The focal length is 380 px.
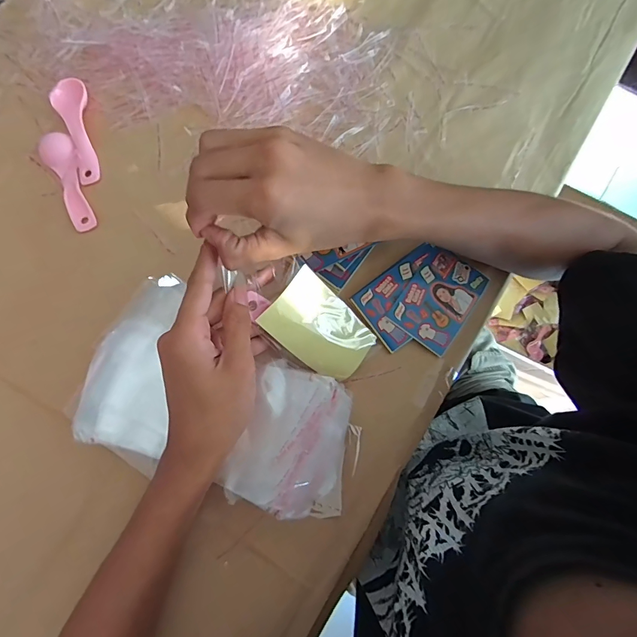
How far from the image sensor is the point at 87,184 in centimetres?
35.6

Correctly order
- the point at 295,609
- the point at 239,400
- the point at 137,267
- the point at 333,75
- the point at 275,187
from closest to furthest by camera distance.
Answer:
the point at 275,187 → the point at 239,400 → the point at 295,609 → the point at 137,267 → the point at 333,75

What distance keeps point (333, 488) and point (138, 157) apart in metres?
0.347

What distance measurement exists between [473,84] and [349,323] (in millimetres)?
285

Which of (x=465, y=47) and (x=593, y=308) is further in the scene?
(x=465, y=47)

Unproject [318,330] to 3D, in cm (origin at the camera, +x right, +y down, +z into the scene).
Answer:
(0.0, 0.9, 29.7)

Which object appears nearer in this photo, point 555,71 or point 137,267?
point 137,267

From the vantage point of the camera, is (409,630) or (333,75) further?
(333,75)

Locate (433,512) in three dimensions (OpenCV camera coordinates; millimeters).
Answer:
(92, 157, 305)

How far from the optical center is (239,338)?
256 millimetres

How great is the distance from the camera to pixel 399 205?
26.1 cm

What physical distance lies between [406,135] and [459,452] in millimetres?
316

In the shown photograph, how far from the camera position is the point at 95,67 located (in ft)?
1.252

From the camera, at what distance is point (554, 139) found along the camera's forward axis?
38.8 cm

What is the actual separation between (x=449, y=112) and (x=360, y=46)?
11.5 centimetres

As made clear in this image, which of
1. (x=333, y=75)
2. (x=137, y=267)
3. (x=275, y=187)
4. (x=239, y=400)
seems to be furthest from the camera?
(x=333, y=75)

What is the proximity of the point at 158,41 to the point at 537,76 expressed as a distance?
0.381 m

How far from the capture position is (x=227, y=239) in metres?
0.244

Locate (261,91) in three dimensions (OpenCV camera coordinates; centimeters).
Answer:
(-5.6, -22.0, 36.9)

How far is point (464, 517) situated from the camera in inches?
11.51

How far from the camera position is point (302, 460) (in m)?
0.271

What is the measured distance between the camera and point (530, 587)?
200mm

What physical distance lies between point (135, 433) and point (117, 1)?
0.458m
